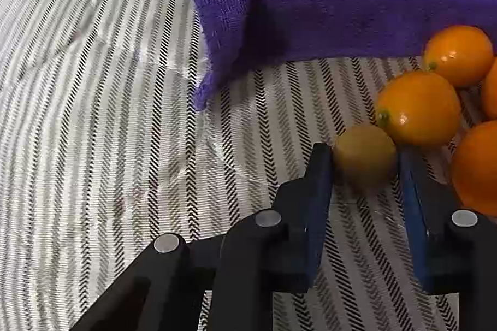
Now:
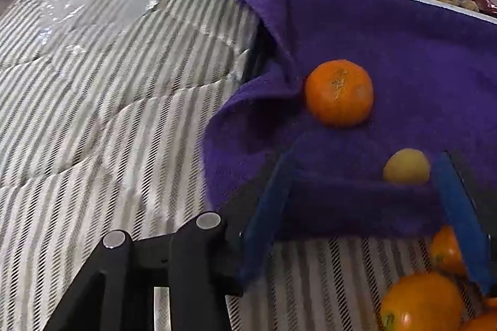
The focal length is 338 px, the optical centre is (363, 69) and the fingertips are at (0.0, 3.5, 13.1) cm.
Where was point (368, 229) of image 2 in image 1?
[356, 37]
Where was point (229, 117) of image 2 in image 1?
out of view
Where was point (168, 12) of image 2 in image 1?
out of view
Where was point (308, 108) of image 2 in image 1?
out of view
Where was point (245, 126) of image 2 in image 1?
out of view
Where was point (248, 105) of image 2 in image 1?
out of view
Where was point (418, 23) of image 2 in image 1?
out of view
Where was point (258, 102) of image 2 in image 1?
out of view
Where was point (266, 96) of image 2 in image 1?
out of view
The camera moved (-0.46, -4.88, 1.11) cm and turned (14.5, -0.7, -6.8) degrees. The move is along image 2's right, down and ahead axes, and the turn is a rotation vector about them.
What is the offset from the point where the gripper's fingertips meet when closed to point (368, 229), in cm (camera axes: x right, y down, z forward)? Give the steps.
In image 1: (356, 37)
Lens distortion: too large to triangulate
Estimated depth: about 14.7 cm
Right of the camera: about 0.2 cm
Down from the camera: about 7.5 cm
Offset = (right, down, depth) - fingertips = (0.2, 7.5, 14.7) - (0.0, 3.5, 13.1) = (0.2, 4.0, 1.6) cm
Is that point where the fingertips would close? no
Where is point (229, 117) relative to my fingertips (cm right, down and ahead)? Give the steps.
In image 1: out of view, so can't triangulate
Estimated depth: about 13.7 cm
Right of the camera: about -5.8 cm
Down from the camera: about 2.1 cm
Offset = (right, down, depth) - fingertips = (-5.8, 2.1, 13.7) - (0.0, 3.5, 13.1) = (-5.8, -1.4, 0.6) cm
Is that point where the fingertips would close? no
